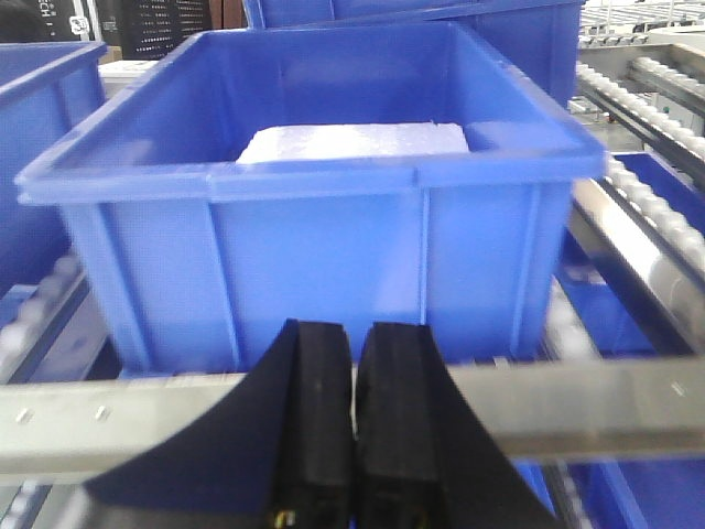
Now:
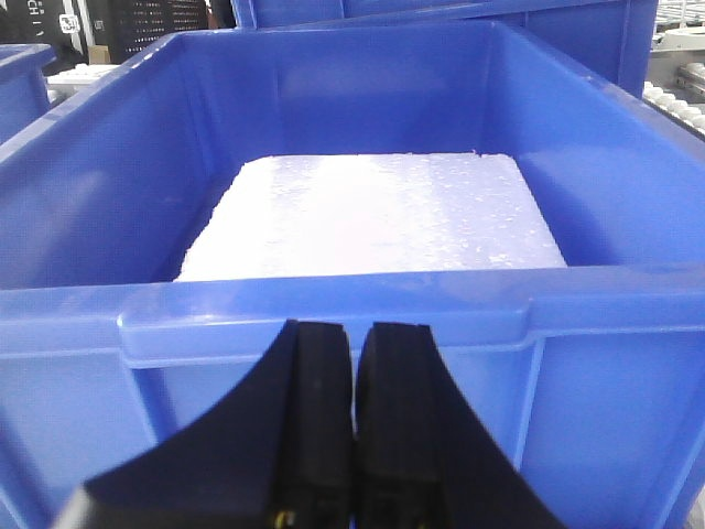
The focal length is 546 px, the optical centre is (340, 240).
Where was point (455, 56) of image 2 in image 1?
[422, 50]
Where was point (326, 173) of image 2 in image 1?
[320, 137]
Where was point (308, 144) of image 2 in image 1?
[307, 121]
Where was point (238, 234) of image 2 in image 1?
hidden
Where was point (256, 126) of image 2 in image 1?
[264, 106]
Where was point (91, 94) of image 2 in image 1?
[153, 74]
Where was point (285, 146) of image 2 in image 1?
[288, 122]
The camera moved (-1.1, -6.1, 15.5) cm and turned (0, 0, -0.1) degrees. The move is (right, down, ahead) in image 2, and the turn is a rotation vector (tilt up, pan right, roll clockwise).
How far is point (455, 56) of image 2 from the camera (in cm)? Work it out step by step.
Match in image 1: (422, 50)
Lens distortion: small
Corrected for the turn = (422, 50) rotated by (0, 0, 0.1) degrees = (422, 50)
Shift in x = 422 - 455 = -33 px
Pixels from centre = 422 - 340 = 82 px
Depth = (focal length * move right - pixels from centre * move ahead) / shift = (546 * (-1.1) - 82 * 15.5) / (-33) = (-600.6 - 1271) / (-33) = -1871.6 / (-33) = 56.7 cm
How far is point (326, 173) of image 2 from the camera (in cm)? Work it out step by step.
Match in image 1: (320, 137)
Lens distortion: small
Corrected for the turn = (320, 137) rotated by (0, 0, 0.1) degrees = (320, 137)
Shift in y = 137 - 173 = -36 px
Pixels from centre = 137 - 240 = -103 px
Depth = (focal length * move down - pixels from centre * move ahead) / shift = (546 * (-6.1) - (-103) * 15.5) / (-36) = (-3330.6 - (-1596.5)) / (-36) = -1734.1 / (-36) = 48.2 cm
